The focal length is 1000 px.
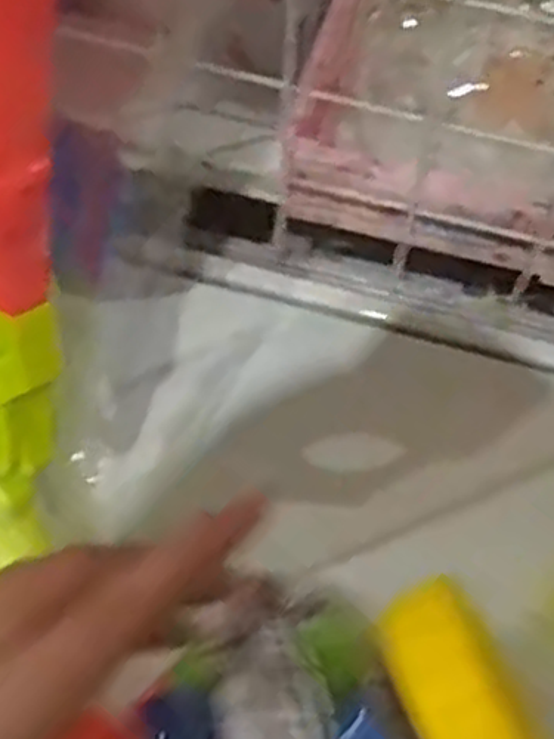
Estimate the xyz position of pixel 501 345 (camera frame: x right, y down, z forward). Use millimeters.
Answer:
(110, -12, 485)

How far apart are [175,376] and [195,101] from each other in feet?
0.513

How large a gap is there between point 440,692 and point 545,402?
269mm

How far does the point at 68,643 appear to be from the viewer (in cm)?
20.0

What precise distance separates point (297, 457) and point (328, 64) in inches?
8.17

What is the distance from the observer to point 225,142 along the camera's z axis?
1.751 feet

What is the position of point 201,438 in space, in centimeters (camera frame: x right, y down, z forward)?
(-3.3, 3.1, 44.7)

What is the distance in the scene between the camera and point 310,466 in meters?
0.448

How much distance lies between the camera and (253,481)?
44.3 centimetres

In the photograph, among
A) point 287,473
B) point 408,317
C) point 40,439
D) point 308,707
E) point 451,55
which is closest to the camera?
point 308,707

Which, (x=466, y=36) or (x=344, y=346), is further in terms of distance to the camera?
(x=466, y=36)

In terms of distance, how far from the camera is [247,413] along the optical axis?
0.456 m

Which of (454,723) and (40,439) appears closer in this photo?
(454,723)

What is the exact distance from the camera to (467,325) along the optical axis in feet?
1.610

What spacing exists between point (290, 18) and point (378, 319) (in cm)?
16.7

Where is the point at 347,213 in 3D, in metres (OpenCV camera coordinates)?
(0.035, -0.077, 0.492)

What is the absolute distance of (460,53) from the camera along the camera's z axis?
56.2cm

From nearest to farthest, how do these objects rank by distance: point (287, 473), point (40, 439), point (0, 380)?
1. point (0, 380)
2. point (40, 439)
3. point (287, 473)

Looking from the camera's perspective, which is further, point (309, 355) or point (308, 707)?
point (309, 355)

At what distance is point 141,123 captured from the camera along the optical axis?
1.712 feet

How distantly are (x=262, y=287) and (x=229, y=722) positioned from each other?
11.77 inches

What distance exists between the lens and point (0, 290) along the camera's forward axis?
27.1 cm

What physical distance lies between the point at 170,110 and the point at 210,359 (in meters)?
0.143
